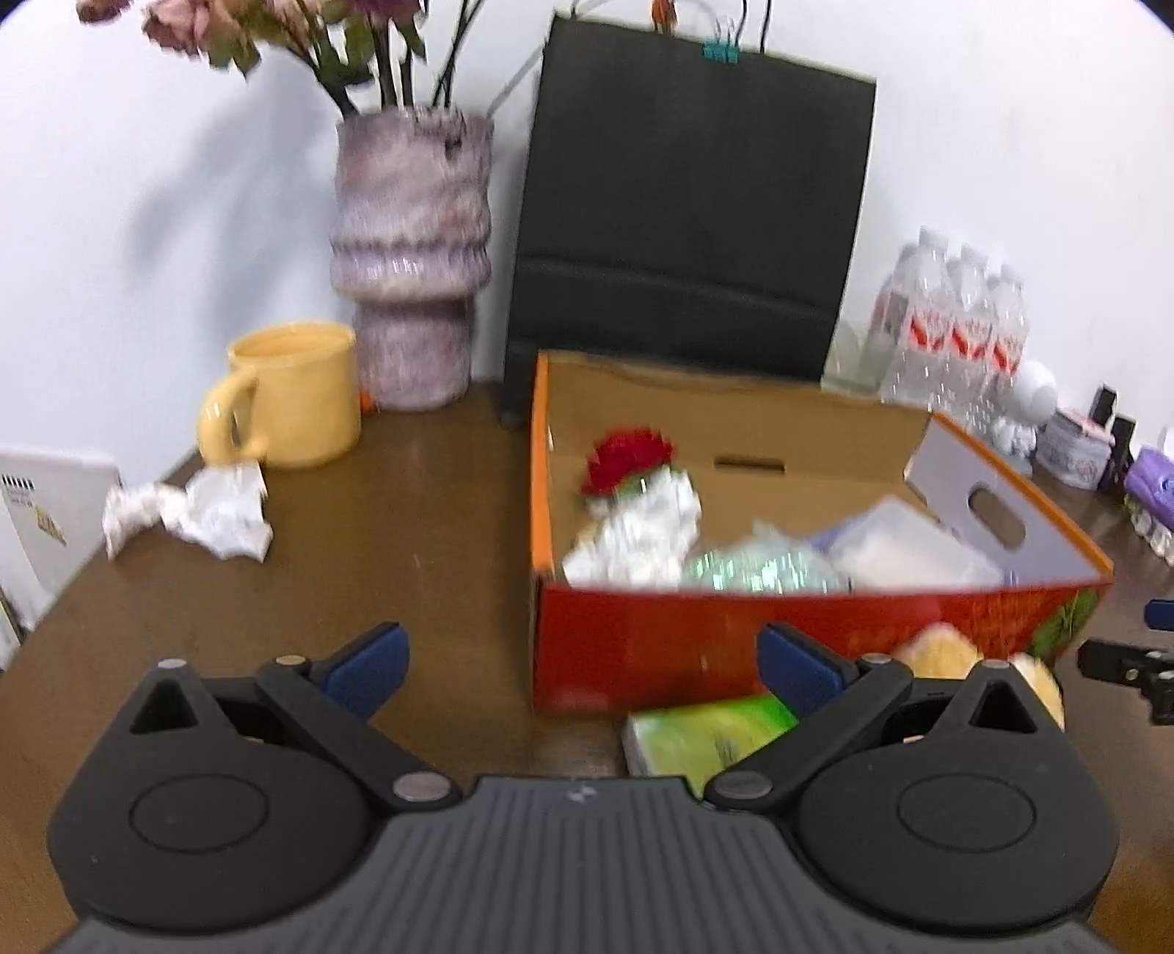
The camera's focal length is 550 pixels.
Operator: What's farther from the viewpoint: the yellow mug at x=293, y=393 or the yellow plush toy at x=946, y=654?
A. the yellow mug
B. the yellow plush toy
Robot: A
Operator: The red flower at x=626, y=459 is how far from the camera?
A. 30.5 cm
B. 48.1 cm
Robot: A
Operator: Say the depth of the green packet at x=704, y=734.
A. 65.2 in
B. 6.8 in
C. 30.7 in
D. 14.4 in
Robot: B
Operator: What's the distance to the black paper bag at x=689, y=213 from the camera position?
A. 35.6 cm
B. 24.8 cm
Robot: A
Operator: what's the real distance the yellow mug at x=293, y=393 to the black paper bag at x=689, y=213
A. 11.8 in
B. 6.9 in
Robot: A
